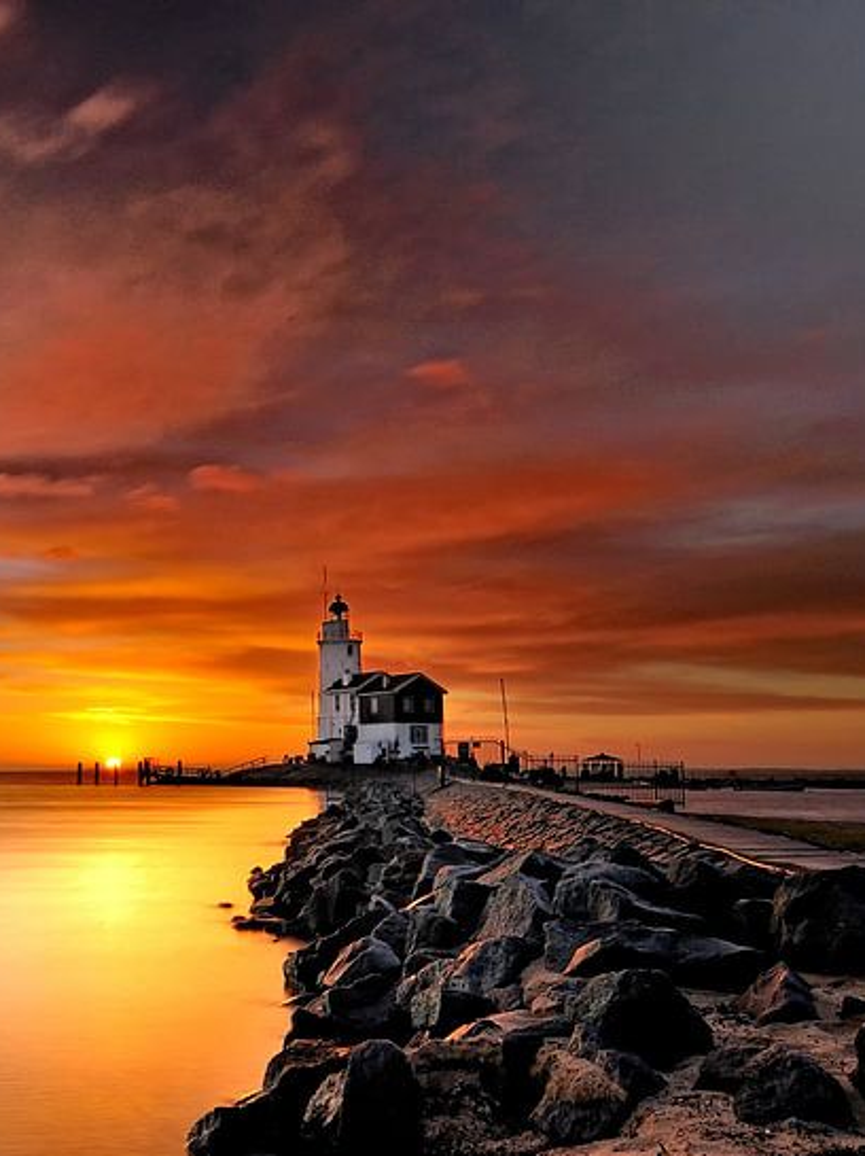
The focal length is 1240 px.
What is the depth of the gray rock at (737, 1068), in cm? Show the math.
Edges: (695, 1088), (770, 1046)
Real size: about 43.2 cm
Apparent size = sqrt((770 - 695)^2 + (1088 - 1046)^2) = 86 px
Distance = focal length * real size / apparent size = 1240 * 43.2 / 86 = 622.9 cm
